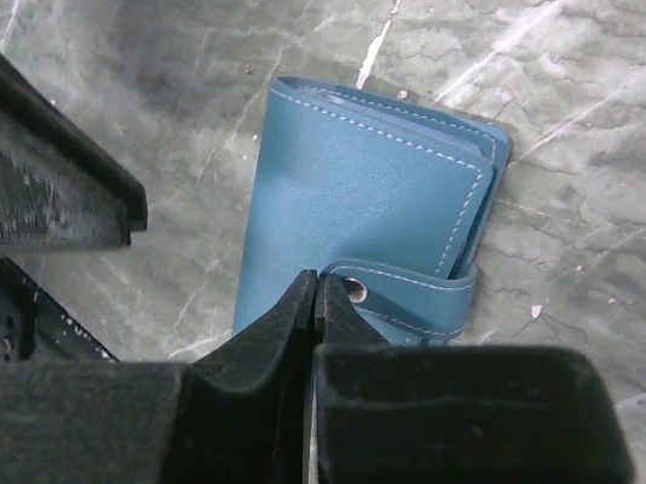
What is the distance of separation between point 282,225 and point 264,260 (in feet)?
0.055

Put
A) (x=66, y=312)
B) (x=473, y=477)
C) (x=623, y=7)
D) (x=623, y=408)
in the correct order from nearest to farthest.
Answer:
(x=473, y=477), (x=623, y=7), (x=623, y=408), (x=66, y=312)

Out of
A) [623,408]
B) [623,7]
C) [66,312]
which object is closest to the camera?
[623,7]

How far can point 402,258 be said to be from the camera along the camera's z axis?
0.474 feet

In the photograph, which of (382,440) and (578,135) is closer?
(382,440)

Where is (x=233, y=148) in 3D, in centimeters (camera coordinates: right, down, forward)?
(-3.5, -3.7, 18.6)

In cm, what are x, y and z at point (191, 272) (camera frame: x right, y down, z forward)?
(-6.0, 1.4, 21.9)

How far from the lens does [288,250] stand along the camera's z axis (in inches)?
6.43

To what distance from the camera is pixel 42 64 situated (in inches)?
9.07

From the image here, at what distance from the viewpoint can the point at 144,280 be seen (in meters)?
0.238

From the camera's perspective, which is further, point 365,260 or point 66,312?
point 66,312

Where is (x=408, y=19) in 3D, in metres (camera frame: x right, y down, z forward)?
(0.026, -0.067, 0.138)

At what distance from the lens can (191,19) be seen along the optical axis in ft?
0.585

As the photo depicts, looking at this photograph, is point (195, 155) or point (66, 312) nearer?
point (195, 155)

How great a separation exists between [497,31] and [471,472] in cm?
12.9

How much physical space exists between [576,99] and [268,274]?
112 mm

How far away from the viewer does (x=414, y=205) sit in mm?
138

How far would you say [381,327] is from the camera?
0.501ft

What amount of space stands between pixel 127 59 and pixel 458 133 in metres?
0.147

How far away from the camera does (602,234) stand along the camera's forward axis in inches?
5.09

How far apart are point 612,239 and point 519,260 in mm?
26

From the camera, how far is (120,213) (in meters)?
0.125

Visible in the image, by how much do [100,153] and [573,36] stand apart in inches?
5.25
